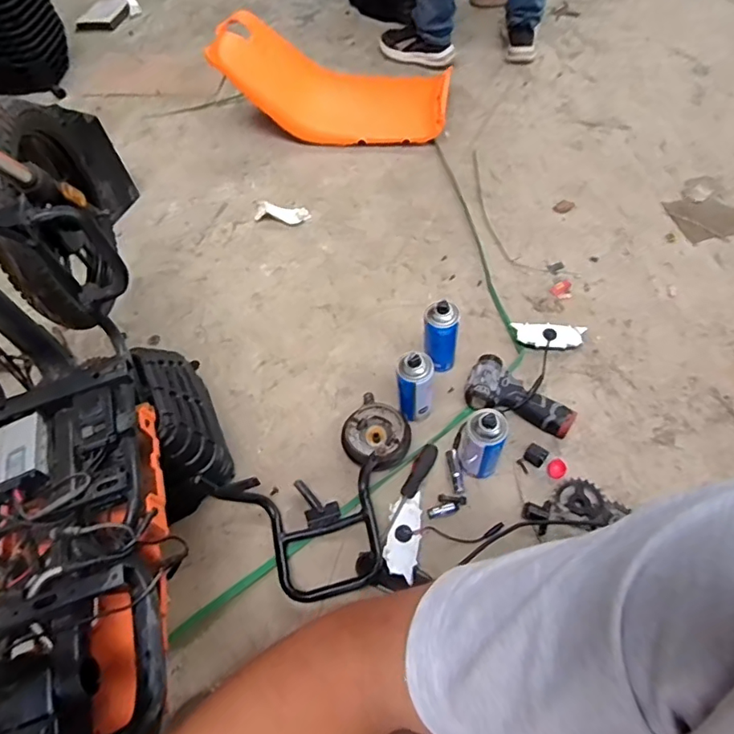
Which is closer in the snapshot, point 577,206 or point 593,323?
point 593,323

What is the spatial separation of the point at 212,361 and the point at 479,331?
0.568 m

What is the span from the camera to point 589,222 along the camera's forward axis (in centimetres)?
126.3

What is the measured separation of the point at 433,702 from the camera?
0.251 meters

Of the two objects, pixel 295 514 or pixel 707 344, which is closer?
pixel 295 514

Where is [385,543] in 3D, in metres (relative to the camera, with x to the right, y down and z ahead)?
(0.030, 0.297, 0.880)

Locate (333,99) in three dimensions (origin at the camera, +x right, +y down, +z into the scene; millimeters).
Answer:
(-90, -721, 1409)

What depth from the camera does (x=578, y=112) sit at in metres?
1.539

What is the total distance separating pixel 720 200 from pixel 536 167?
449 millimetres

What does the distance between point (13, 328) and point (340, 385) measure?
0.566 m

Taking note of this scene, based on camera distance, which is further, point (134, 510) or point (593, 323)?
point (593, 323)

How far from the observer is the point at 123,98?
1.724 metres

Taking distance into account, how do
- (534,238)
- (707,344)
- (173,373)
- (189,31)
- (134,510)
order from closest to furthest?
1. (134,510)
2. (173,373)
3. (707,344)
4. (534,238)
5. (189,31)

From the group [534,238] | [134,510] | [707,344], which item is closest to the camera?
[134,510]

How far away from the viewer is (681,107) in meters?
1.503

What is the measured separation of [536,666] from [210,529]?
826 millimetres

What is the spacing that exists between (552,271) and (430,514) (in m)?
0.630

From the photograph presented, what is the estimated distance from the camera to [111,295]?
0.719 meters

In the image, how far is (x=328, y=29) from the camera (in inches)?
71.82

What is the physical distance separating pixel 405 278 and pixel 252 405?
1.522 feet

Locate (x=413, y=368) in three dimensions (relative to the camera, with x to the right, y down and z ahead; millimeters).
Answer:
(79, 2, 897)

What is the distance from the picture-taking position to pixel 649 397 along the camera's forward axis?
100.5cm

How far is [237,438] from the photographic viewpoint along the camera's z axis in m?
1.032
